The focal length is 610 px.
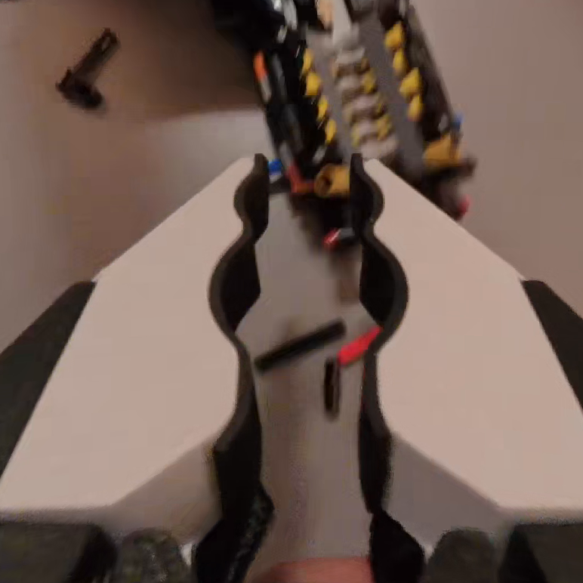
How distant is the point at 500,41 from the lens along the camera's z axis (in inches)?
8.19

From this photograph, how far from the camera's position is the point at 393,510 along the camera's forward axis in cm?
7.9

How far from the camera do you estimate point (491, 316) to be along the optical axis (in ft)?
0.288

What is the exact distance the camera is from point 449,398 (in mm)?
77

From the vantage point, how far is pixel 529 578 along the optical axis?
2.55 inches

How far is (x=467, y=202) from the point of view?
0.663 ft
